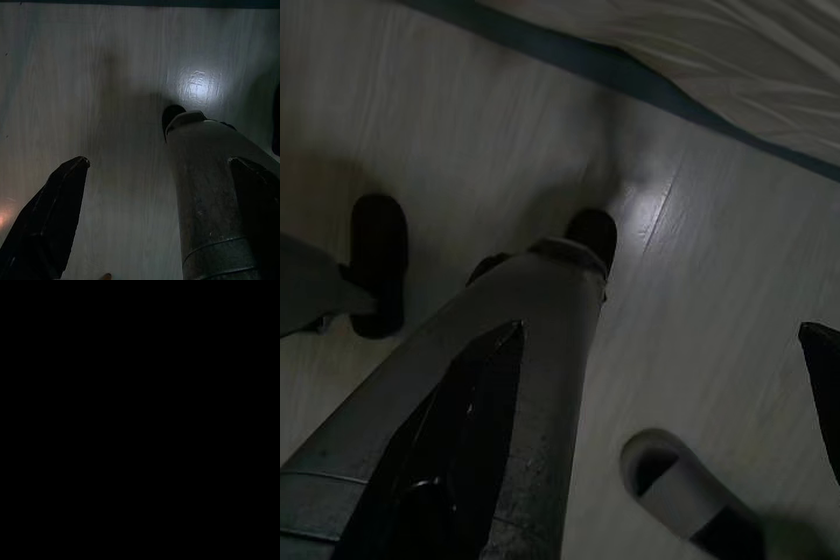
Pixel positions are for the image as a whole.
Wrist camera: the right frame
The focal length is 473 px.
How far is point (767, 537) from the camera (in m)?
0.690
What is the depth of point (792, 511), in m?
0.684
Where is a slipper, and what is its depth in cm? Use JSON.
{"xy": [678, 483], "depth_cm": 66.3}
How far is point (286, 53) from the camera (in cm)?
56.5
